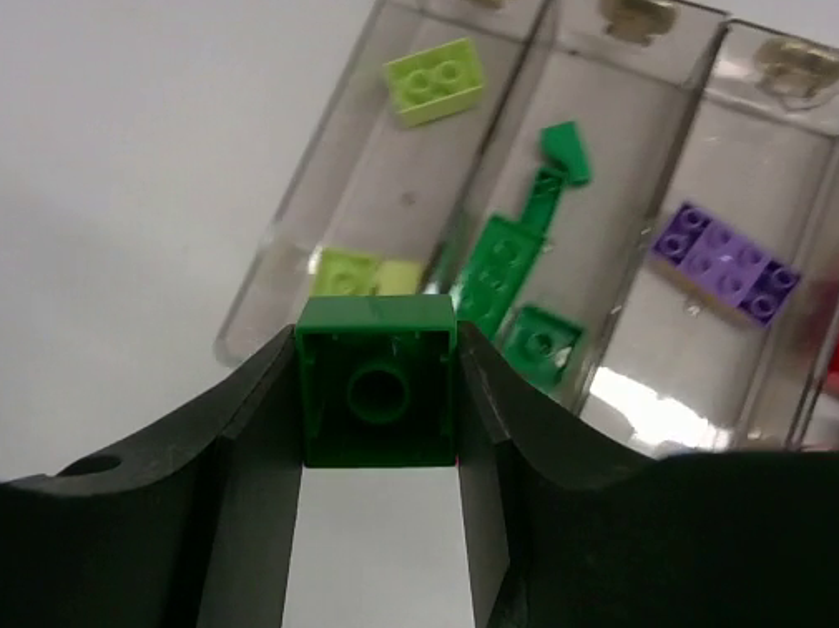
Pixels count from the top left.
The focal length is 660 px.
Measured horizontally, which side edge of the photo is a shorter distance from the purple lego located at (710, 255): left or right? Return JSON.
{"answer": "right"}

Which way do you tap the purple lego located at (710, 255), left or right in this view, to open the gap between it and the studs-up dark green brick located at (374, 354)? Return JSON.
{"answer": "right"}

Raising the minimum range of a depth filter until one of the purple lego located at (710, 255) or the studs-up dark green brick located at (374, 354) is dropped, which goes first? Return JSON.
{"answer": "the studs-up dark green brick"}

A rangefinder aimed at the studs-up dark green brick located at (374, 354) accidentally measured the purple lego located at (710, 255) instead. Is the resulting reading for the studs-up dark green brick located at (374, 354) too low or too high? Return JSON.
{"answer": "too high"}

